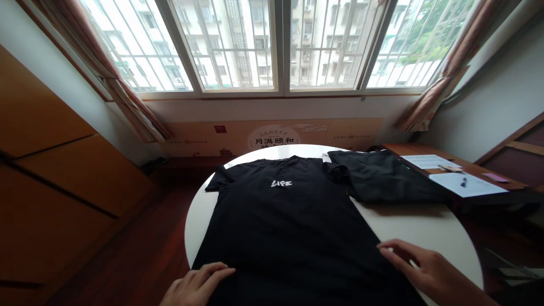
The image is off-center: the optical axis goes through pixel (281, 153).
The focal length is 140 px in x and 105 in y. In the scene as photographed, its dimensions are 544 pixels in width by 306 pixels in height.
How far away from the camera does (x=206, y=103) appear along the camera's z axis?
1.273 m

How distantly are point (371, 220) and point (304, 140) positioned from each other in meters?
1.275

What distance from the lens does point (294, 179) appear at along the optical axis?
20.39 inches

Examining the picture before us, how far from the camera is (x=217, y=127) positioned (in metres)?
1.415

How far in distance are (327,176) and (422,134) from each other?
1.661 meters

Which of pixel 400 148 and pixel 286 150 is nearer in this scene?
pixel 286 150

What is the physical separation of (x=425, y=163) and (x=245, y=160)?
1.329 meters

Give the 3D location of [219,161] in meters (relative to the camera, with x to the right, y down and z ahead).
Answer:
(-0.799, 0.137, 1.741)

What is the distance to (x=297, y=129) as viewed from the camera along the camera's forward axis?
1.458m

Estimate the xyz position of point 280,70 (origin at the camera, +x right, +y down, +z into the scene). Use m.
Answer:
(-0.009, -0.907, 1.121)

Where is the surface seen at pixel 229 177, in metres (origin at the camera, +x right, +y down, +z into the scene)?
(-0.206, 0.126, 0.536)

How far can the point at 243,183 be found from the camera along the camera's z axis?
1.649 ft

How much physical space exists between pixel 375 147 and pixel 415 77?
1197 mm

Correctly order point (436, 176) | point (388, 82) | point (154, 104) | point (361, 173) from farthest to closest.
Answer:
point (388, 82), point (154, 104), point (436, 176), point (361, 173)

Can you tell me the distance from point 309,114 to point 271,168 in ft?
3.440

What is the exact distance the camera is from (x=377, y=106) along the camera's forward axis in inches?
53.56

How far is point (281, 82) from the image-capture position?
1.173 m

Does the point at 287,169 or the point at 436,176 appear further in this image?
the point at 436,176

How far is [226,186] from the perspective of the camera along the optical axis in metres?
0.490

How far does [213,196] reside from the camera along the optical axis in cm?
44.9

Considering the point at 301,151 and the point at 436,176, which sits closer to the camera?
the point at 301,151

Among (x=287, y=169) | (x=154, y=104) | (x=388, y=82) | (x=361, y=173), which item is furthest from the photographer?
(x=388, y=82)

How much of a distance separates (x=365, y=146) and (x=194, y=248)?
1864 mm
